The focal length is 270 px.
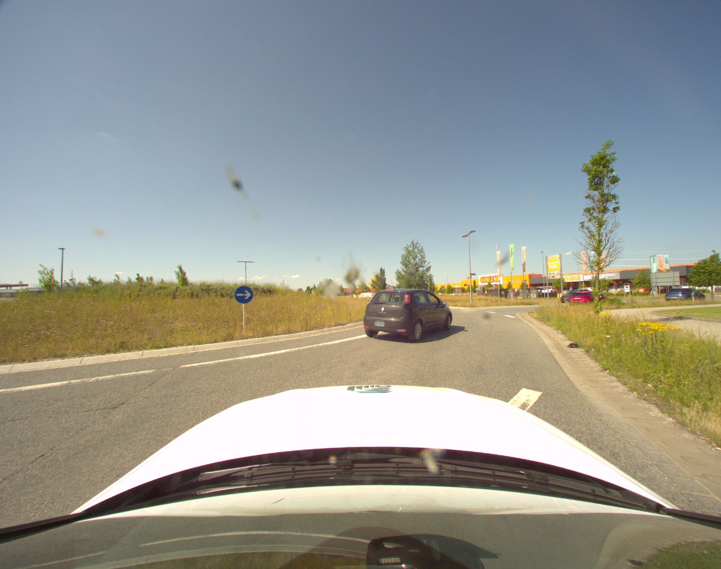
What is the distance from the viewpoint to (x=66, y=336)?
7846 mm

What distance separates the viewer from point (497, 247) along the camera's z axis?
147ft

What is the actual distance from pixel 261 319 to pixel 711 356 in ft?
36.9

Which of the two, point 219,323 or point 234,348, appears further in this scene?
point 219,323

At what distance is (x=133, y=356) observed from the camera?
6.14 meters

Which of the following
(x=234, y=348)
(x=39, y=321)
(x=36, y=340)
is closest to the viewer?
(x=234, y=348)

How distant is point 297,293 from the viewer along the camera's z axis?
1847 cm

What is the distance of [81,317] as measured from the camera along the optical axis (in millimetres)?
9432

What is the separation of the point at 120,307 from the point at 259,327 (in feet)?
18.2

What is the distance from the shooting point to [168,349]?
6515 millimetres

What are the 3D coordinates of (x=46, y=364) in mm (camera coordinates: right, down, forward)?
(-6503, 1644, 5498)

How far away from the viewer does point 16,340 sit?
6.77 meters

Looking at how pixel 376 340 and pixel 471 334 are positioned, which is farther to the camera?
pixel 471 334

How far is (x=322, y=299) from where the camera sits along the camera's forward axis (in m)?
16.9

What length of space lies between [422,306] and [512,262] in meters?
44.2

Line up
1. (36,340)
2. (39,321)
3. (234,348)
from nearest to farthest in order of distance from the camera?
(234,348)
(36,340)
(39,321)

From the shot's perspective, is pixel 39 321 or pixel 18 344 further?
pixel 39 321

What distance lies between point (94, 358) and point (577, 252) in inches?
569

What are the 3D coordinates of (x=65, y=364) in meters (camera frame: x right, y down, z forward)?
(-6.25, 1.68, 5.62)

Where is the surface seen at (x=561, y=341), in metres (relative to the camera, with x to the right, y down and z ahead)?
(5.20, 1.54, 7.16)

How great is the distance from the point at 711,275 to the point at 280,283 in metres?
40.9

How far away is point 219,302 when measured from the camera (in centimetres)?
1164

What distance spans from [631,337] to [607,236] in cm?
499
